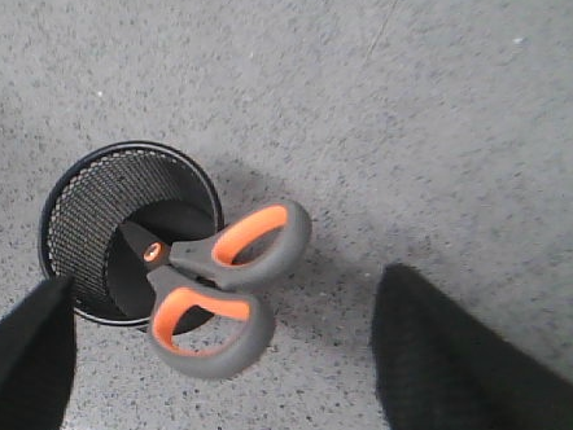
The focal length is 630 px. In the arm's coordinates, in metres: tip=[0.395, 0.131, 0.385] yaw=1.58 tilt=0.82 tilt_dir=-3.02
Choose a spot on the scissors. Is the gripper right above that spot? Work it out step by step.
Scissors: pixel (215, 289)
Where the gripper would land: (290, 407)
Gap right in the picture ≈ -0.022 m
Gap up in the picture ≈ 0.036 m
Picture right, in the arm's axes = (cos(yaw), sin(yaw)) = (cos(1.58), sin(1.58)) = (-0.009, 1.000)
Picture up, in the arm's axes = (-sin(yaw), cos(yaw)) = (-1.000, -0.009)
Move = gap right × picture right + gap up × picture up = -0.022 × (-0.009, 1.000) + 0.036 × (-1.000, -0.009) = (-0.036, -0.022) m
Goal = tip + move = (0.395, 0.131) + (-0.036, -0.022) = (0.359, 0.109) m
Distance to move = √((-0.036)² + (-0.022)²) = 0.042 m
Lined up (within 0.02 m)? 0.042 ≥ 0.02, so no
